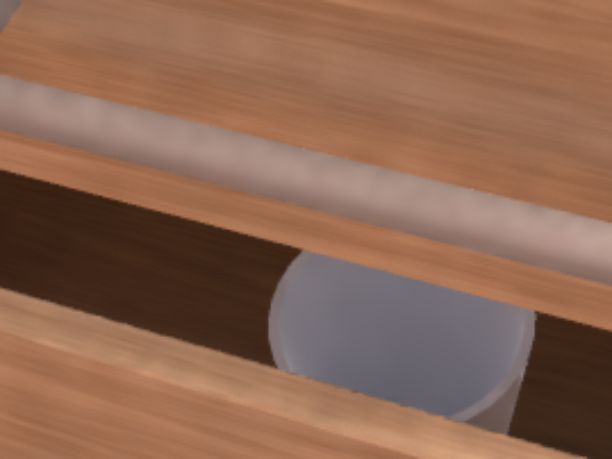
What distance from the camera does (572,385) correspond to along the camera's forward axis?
527mm

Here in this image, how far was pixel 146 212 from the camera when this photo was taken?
59.0 centimetres

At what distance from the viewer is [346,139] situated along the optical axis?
0.333 metres

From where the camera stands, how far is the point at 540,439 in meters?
0.517

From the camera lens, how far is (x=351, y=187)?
0.943 feet

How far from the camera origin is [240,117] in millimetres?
341
